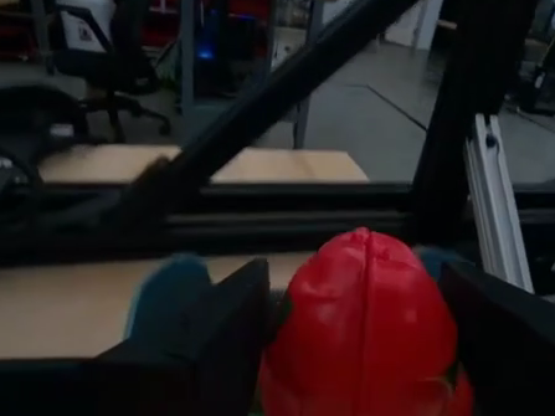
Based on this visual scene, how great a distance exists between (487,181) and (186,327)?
0.766 feet

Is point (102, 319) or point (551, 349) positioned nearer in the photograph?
point (551, 349)

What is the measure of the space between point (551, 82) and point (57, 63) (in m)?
4.691

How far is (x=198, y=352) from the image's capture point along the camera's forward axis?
2.43 inches

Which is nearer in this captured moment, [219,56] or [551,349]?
[551,349]

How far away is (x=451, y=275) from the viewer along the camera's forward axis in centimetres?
9.6

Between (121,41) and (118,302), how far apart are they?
8.558ft

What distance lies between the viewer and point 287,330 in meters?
0.091

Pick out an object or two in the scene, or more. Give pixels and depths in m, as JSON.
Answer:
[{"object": "teal wall", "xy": [168, 293], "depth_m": 0.162}]

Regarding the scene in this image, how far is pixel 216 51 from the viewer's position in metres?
2.662

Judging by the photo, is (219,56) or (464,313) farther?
(219,56)

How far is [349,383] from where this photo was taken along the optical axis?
82mm

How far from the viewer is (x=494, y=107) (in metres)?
0.250

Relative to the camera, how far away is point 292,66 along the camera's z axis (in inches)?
8.40

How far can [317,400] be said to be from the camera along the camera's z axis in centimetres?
8.4

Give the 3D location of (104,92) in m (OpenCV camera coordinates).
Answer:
(-1.074, -0.725, 2.644)

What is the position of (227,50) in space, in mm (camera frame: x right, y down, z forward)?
(-327, -1061, 2758)

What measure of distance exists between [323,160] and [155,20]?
307.5 cm
